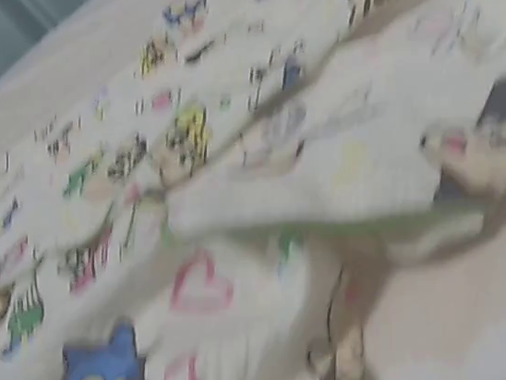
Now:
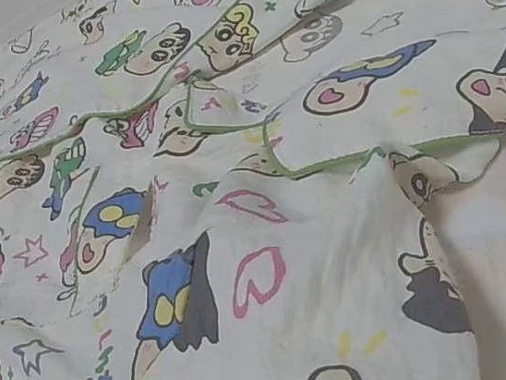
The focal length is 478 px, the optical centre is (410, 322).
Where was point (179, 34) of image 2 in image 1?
[137, 147]
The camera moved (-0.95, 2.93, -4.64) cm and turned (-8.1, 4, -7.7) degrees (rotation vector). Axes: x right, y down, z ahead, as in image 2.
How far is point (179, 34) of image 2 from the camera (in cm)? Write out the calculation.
Same point in image 1: (137, 147)
Lens distortion: too large to triangulate
Depth ≈ 26.9 cm
